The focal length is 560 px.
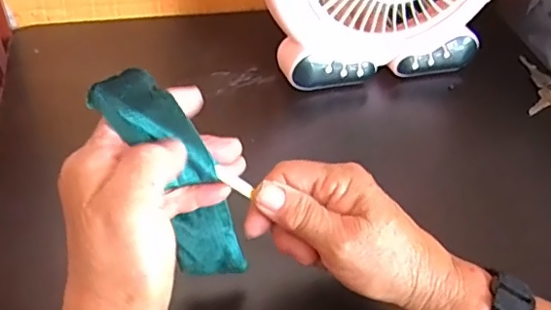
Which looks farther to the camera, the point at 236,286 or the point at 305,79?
the point at 305,79

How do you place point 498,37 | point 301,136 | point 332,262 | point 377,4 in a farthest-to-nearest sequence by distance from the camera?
point 498,37 > point 301,136 > point 377,4 > point 332,262

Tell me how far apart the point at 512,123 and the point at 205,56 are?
0.314 metres

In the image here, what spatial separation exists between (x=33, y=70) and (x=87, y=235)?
34.0 centimetres

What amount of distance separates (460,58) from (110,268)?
0.433 metres

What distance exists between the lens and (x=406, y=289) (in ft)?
1.035

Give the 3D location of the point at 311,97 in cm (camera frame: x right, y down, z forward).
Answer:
(3.5, -5.5, 54.5)

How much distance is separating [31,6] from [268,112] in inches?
10.33

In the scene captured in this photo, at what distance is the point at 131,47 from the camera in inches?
22.69

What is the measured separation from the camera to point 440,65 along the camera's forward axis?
1.793ft

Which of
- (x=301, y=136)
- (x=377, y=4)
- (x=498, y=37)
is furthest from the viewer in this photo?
(x=498, y=37)

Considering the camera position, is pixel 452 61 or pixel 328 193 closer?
pixel 328 193

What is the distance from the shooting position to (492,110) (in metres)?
0.563

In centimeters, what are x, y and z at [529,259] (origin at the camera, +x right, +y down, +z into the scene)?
(25.1, 10.3, 55.4)

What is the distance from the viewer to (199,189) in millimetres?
315

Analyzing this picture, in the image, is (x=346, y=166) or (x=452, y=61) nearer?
(x=346, y=166)

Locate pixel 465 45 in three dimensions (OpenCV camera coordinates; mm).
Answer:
(189, -109, 556)

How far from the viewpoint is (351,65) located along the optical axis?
52.9cm

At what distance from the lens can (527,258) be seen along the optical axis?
555 millimetres

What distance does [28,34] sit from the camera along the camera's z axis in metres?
0.566

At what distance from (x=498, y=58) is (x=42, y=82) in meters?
0.460

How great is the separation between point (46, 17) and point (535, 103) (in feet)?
1.644

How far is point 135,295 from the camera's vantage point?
0.815ft
